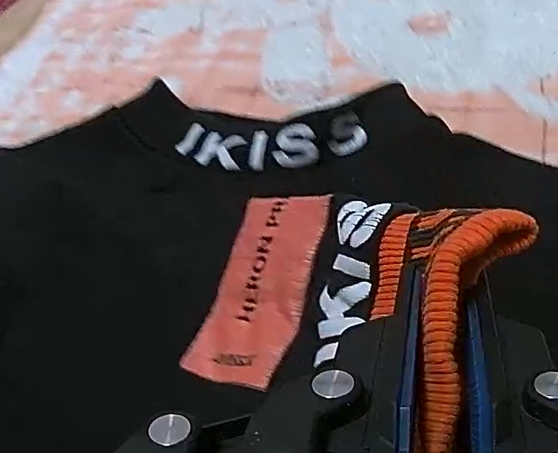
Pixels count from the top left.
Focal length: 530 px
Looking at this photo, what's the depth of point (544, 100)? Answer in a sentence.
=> The depth is 23.9 centimetres.
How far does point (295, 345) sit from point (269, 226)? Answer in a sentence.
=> The distance is about 5.4 centimetres.
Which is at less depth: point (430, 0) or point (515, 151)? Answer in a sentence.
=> Point (515, 151) is nearer the lens.
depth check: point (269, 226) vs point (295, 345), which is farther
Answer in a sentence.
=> It's point (269, 226).
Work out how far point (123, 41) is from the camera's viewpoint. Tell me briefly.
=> Maybe 38.5 centimetres.
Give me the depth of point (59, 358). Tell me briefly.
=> 20.0 centimetres, roughly.
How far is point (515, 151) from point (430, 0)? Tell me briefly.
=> Around 14.7 centimetres, point to point.
